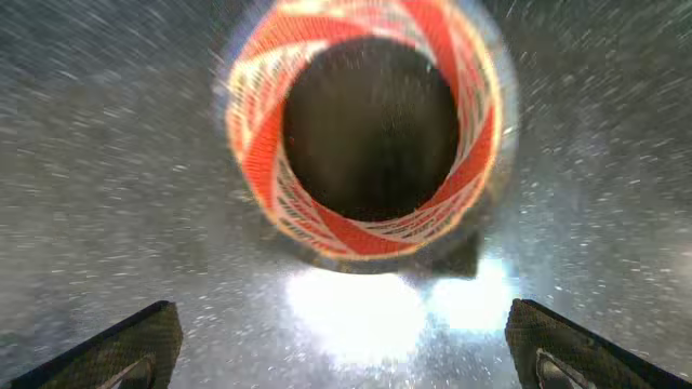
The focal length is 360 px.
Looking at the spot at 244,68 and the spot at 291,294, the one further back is the spot at 291,294.
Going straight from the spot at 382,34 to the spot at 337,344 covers 13.9 centimetres.
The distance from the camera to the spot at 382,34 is 14.7 centimetres.
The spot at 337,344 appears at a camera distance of 16.5 centimetres.
